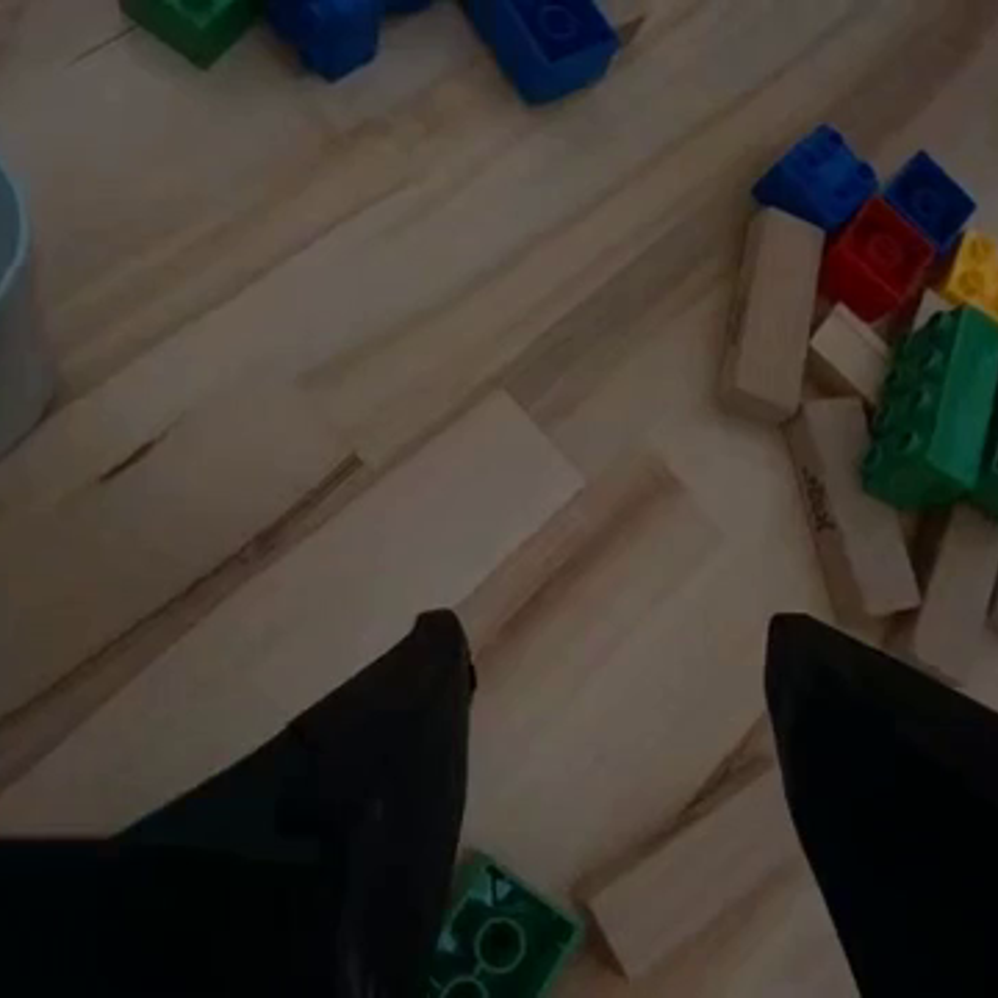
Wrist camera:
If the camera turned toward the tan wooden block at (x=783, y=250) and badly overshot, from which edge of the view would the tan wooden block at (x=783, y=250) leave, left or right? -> left
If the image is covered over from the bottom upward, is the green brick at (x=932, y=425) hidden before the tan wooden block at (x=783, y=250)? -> yes
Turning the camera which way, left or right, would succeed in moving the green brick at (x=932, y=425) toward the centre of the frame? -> right
